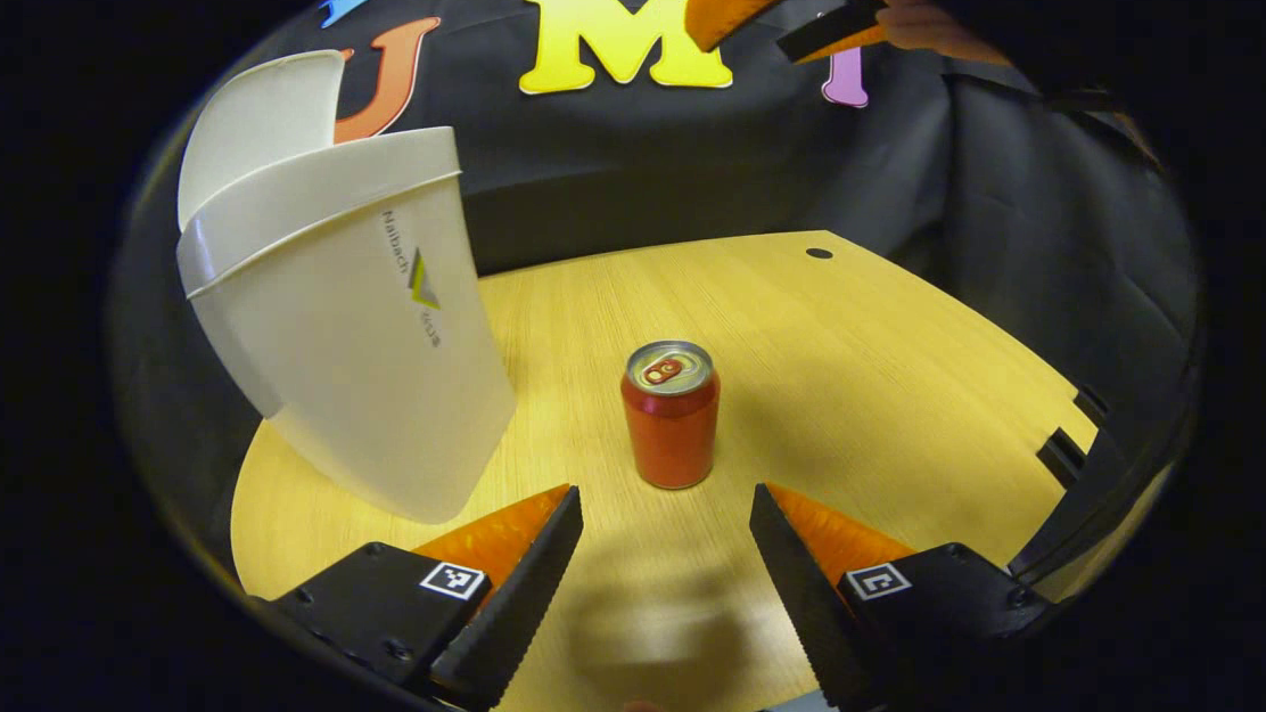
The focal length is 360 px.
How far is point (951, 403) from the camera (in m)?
0.330
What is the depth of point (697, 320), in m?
0.458
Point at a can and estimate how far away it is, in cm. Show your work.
Position in the image: (671, 379)
Opposite edges: (626, 414), (716, 414)
Size in the image = 716 − 626 = 90 px
Real size ≈ 5.3 cm
Depth = focal length × real size ÷ size in the image = 360 × 5.3 ÷ 90 = 21.2 cm
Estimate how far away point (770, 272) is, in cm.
57.0
